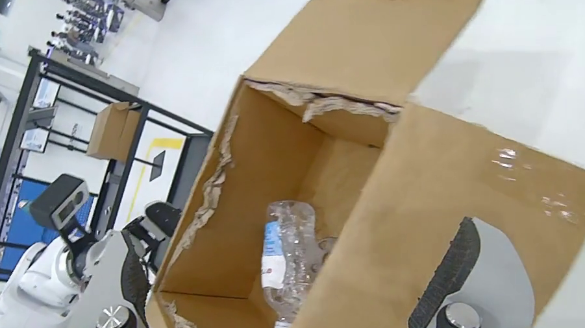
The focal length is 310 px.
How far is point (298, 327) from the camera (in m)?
0.219
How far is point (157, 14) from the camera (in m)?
3.773
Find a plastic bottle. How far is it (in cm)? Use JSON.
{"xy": [294, 257], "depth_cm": 40.0}
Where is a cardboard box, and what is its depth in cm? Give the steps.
Location: (115, 126)
Endpoints: (106, 159), (121, 102)
Apparent size = √((121 - 106)² + (159 - 102)²) = 59 px
Actual size ≈ 22.7 cm
Depth = focal length × actual size / apparent size = 310 × 22.7 / 59 = 119.3 cm
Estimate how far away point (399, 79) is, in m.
0.213
